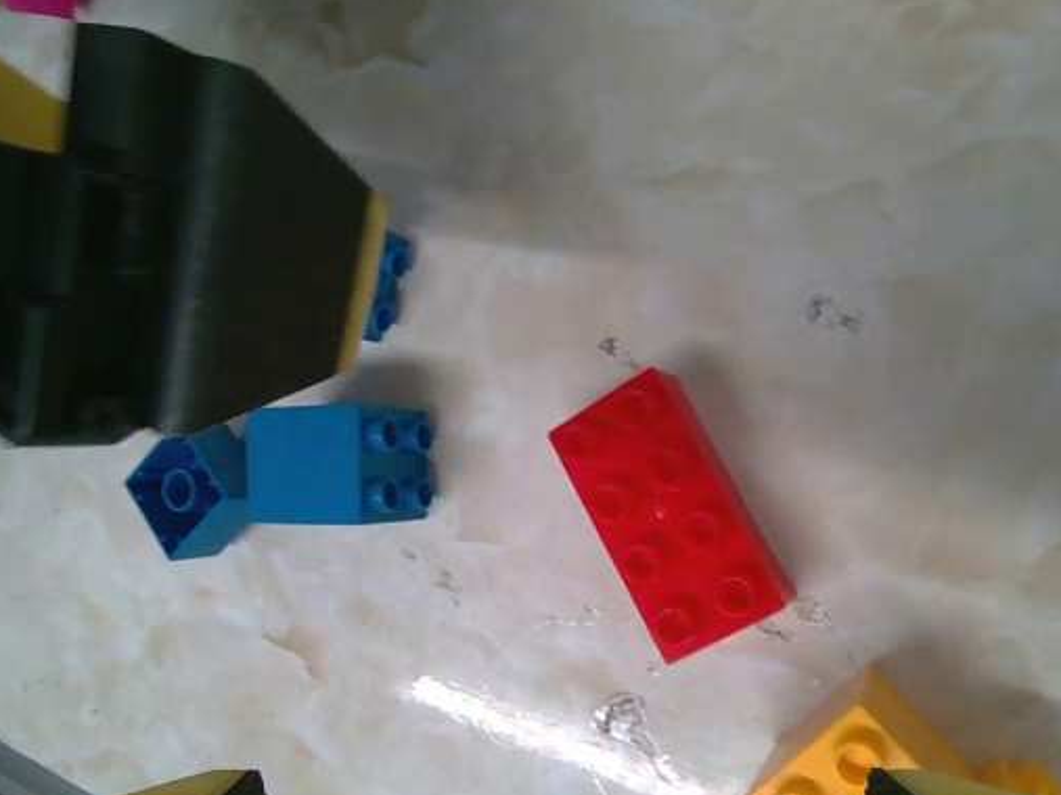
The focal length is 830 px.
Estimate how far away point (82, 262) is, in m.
0.121
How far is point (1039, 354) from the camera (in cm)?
17.7
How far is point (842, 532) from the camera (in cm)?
19.4
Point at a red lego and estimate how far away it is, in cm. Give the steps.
Location: (695, 563)
Opposite edges: (609, 394), (733, 632)
Size in the image = sqrt((733 - 609)**2 + (632 - 394)**2) = 268 px
Physical size ~ 6.2 cm
Distance from the camera = focal length * physical size / size in the image = 830 * 6.2 / 268 = 19.2 cm
